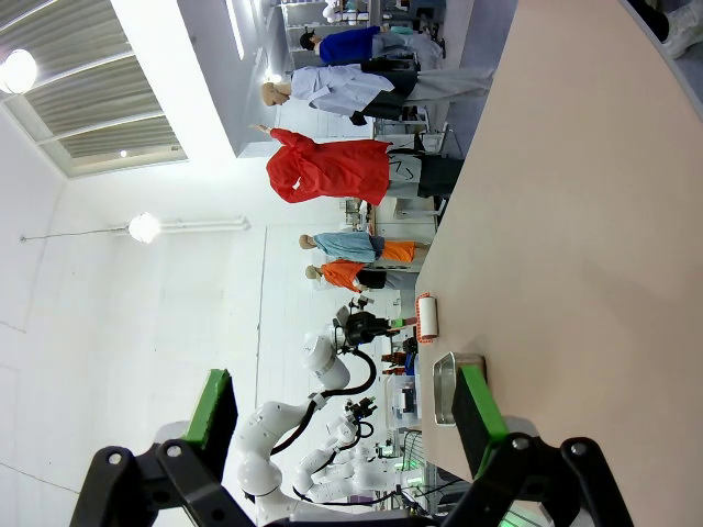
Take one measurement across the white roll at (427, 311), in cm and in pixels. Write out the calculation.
True size ≈ 10.6 cm
Opposite edges: (427, 296), (429, 337)
Size in pixels = √((429 − 427)² + (337 − 296)²) = 41 px
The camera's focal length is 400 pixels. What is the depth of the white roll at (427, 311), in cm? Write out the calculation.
Distance = focal length × true size / size in pixels = 400 × 10.6 / 41 = 103.4 cm
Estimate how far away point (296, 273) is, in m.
5.38
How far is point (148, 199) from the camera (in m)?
4.78
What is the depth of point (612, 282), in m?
0.29
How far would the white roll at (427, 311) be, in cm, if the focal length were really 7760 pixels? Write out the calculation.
Distance = focal length × true size / size in pixels = 7760 × 10.6 / 41 = 2006.2 cm
